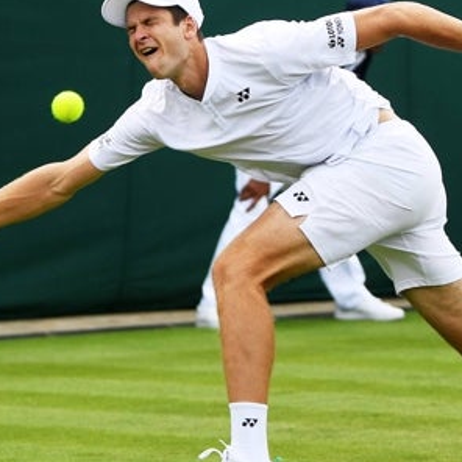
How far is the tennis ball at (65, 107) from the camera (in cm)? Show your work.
Endpoints: (50, 106), (85, 106)
Actual size ≈ 16.7 cm
Size in pixels = 85 - 50 = 35 px
Focal length ≈ 2240 px
Depth = focal length * actual size / size in pixels = 2240 * 16.7 / 35 = 1068.8 cm
